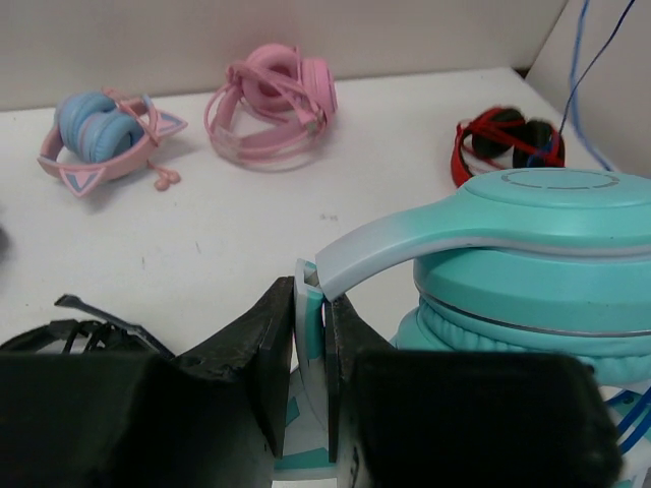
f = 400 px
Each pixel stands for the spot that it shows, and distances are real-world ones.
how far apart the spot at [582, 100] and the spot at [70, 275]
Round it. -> Straight line: 93 cm.
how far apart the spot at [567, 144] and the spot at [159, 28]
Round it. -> Straight line: 71 cm.
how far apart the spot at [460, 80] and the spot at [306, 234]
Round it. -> Straight line: 52 cm.
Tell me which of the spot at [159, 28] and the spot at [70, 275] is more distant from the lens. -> the spot at [159, 28]
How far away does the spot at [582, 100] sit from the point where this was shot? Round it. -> Maybe 79 cm.
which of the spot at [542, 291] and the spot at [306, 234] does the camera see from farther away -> The spot at [306, 234] is the farther one.
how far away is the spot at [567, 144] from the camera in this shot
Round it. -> Roughly 73 cm.
